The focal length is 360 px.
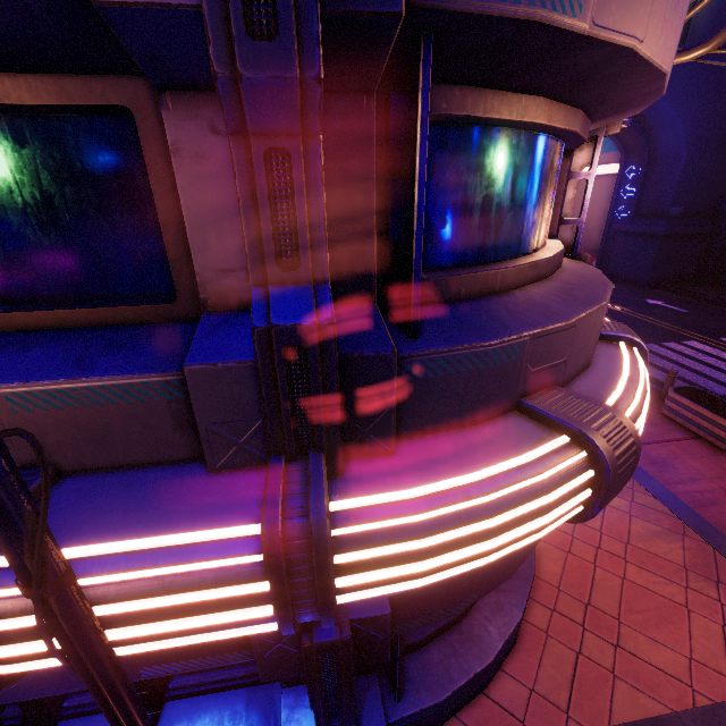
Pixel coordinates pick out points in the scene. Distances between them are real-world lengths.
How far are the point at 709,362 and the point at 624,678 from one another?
49.4 feet

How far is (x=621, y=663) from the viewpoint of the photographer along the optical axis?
5312mm

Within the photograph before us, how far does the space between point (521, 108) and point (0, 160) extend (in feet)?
11.0

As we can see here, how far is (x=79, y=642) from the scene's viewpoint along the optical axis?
55.3 inches

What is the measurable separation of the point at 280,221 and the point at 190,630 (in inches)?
82.3

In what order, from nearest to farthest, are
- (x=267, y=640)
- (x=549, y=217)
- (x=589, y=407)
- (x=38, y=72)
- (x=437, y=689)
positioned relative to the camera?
(x=38, y=72) < (x=589, y=407) < (x=267, y=640) < (x=549, y=217) < (x=437, y=689)

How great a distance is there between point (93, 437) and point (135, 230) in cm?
136

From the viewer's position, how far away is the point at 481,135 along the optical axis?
271 centimetres

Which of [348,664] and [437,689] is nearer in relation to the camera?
[348,664]

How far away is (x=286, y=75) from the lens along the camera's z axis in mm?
1385

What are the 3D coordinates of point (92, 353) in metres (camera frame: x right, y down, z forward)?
(-1.68, -0.06, 2.25)

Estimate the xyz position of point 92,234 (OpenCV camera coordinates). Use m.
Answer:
(-1.79, -0.85, 2.40)

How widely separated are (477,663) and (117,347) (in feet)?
18.5

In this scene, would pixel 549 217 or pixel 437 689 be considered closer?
pixel 549 217

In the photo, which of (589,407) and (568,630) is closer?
(589,407)

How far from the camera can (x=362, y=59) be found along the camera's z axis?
1755 mm

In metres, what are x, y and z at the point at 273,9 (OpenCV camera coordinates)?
(-0.33, -1.31, 1.34)

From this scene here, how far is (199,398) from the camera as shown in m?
2.08

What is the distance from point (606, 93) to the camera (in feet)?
9.08

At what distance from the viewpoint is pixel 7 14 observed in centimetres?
153

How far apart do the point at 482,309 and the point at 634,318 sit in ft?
74.1

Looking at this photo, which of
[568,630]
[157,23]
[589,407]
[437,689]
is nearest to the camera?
[157,23]

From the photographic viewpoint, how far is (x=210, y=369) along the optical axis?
2014 millimetres
